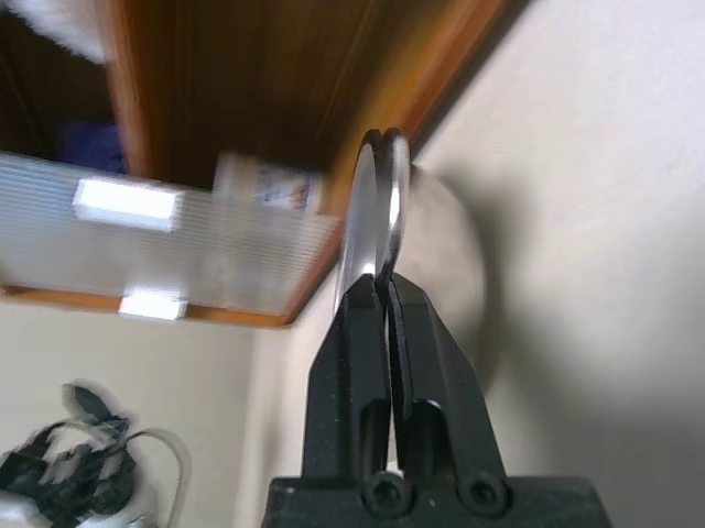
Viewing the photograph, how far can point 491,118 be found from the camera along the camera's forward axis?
20.1 cm

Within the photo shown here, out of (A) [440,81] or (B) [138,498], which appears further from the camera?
(B) [138,498]

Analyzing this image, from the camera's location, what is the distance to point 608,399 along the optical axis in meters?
0.129

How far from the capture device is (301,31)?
1.321ft

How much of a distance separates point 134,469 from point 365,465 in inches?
17.37

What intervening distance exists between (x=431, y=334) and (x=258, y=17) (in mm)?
403

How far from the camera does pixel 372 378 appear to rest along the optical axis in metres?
0.072

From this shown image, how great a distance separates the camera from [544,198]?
0.533 ft

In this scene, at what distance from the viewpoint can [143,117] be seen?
28.5 centimetres

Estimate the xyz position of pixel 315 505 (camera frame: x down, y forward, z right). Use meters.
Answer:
(0.033, 0.058, -0.004)

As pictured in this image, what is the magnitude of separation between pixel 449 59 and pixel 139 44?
17.9 centimetres

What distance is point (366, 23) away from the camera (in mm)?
381

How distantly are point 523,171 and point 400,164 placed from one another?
102mm

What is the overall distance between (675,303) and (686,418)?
3.0cm

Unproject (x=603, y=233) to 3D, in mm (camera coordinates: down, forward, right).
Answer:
(-10, 138, 82)

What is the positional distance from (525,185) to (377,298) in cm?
11.0

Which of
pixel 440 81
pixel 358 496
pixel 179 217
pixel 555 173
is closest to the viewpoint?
pixel 358 496

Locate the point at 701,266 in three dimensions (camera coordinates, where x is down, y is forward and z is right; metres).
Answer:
(0.001, 0.111, 0.092)

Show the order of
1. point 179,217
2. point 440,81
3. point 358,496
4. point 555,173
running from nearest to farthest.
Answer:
point 358,496 → point 555,173 → point 440,81 → point 179,217

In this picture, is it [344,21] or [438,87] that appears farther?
[344,21]

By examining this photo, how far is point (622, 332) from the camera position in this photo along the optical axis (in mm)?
128

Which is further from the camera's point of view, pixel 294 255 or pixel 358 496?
pixel 294 255

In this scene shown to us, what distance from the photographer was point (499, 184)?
0.189 m
